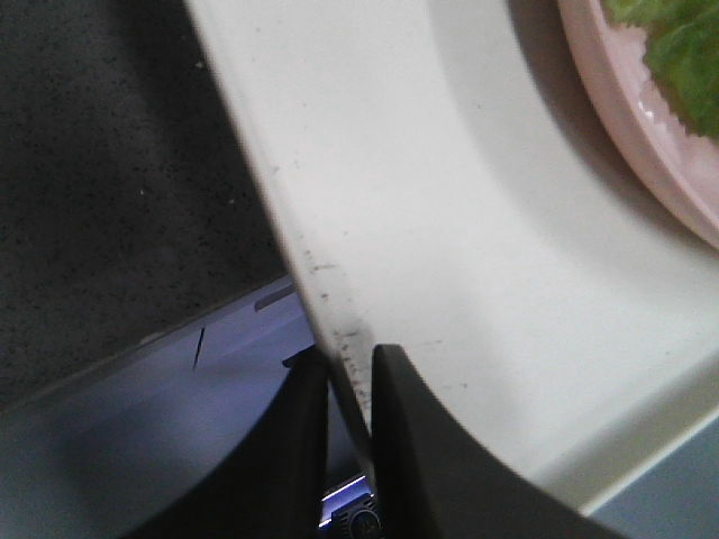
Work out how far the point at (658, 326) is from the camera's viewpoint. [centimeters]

16.5

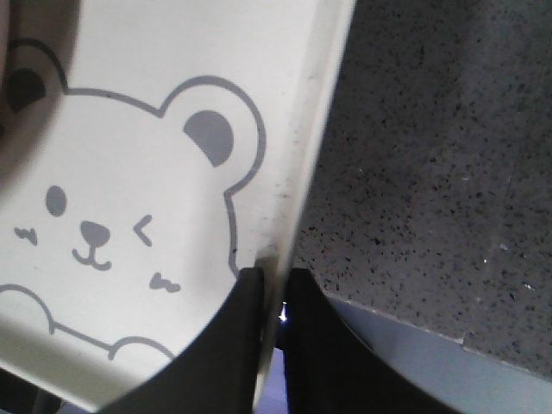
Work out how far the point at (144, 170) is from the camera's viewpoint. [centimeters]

13.0

